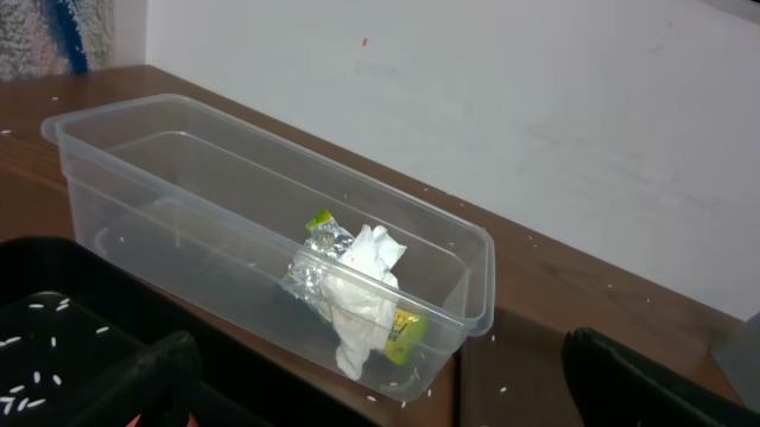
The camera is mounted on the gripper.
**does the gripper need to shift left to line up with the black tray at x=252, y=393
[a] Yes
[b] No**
a

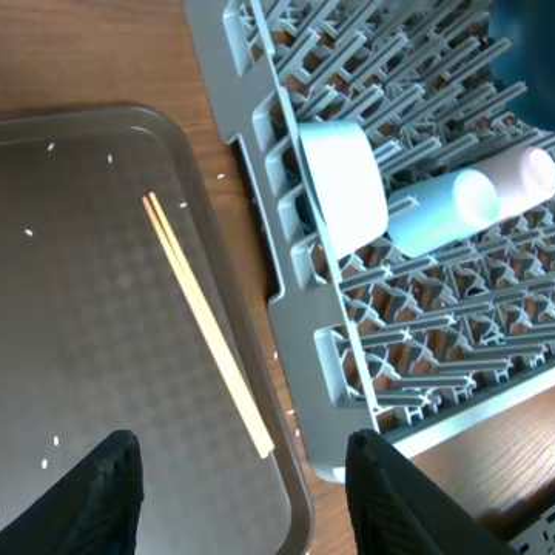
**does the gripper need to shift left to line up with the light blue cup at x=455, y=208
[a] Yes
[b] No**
b

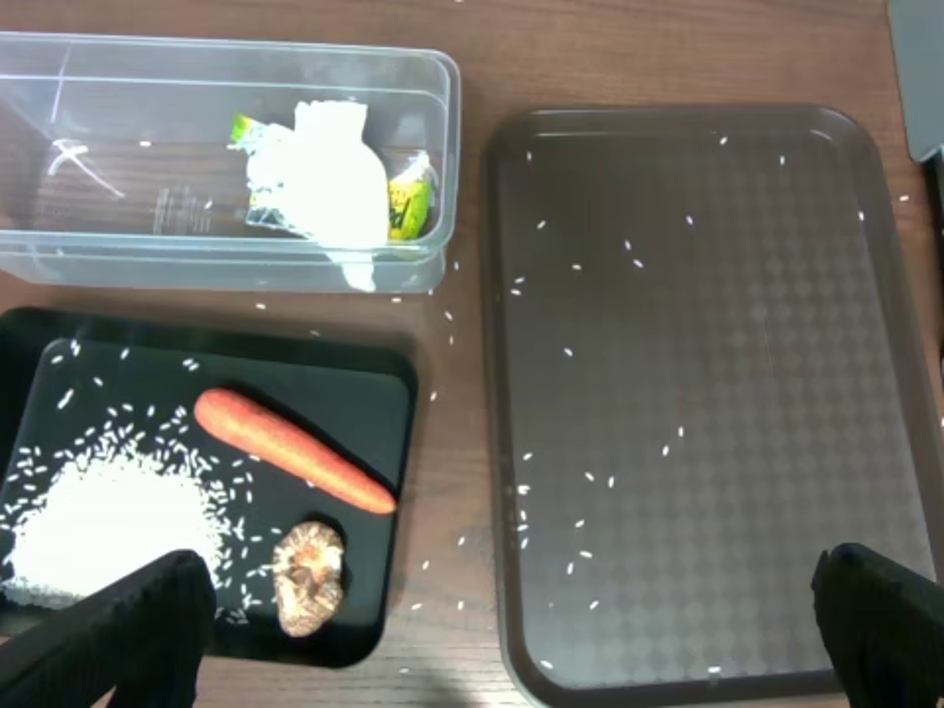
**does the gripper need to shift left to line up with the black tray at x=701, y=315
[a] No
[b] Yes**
a

